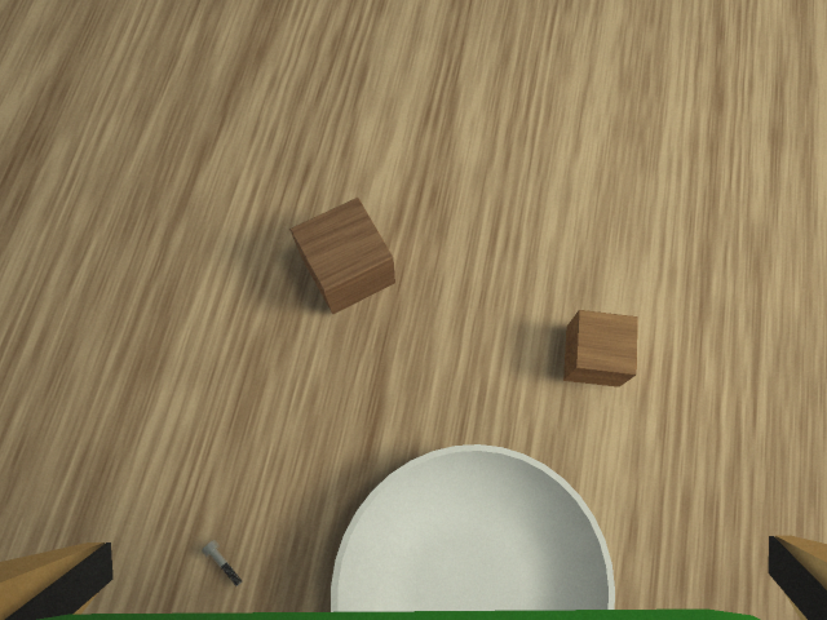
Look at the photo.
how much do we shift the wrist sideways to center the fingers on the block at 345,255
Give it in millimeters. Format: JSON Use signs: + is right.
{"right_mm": -65}
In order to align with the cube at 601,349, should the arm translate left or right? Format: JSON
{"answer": "right"}
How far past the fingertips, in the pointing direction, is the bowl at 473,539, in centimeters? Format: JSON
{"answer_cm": 21.6}
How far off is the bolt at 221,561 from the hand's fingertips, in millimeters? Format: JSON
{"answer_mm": 251}
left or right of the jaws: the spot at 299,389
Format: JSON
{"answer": "left"}
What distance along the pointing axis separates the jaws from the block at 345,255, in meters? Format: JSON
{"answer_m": 0.231}
